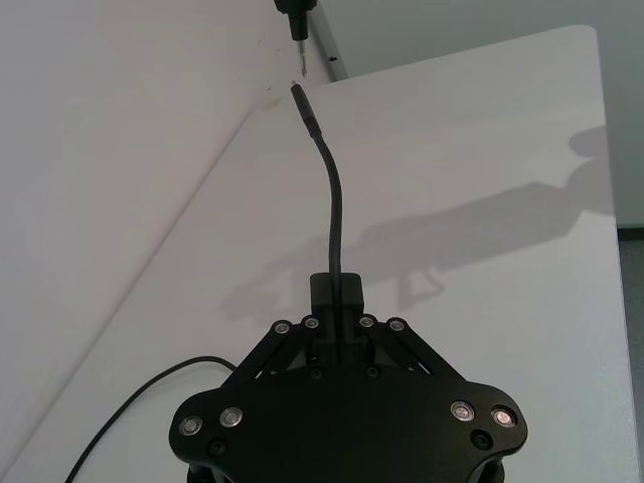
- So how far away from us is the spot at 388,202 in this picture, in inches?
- 17.1 in.
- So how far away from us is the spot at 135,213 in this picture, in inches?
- 21.9 in.
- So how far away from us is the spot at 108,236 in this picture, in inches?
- 20.2 in.
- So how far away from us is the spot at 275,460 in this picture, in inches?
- 3.6 in.
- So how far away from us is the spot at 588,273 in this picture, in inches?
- 12.0 in.
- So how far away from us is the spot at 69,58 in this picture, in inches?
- 19.2 in.
